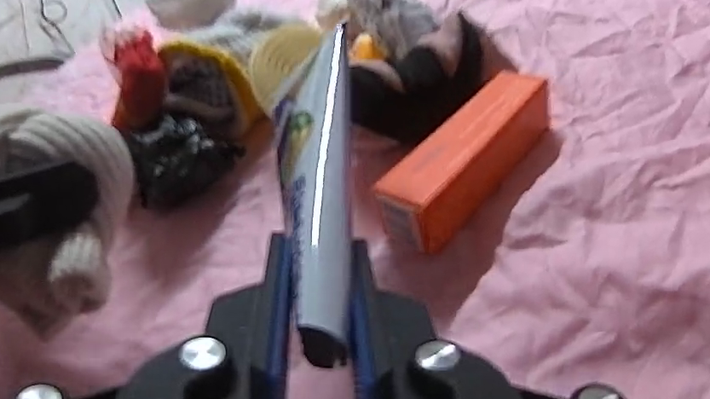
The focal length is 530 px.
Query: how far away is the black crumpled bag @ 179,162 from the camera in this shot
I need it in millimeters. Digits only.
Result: 214
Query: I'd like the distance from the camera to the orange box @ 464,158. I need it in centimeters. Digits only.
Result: 17.8
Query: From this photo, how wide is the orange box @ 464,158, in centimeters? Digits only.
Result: 3.3
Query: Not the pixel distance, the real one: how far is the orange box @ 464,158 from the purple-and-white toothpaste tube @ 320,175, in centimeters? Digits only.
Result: 7.9
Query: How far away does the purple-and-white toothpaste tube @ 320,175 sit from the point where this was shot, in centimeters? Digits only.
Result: 11.8
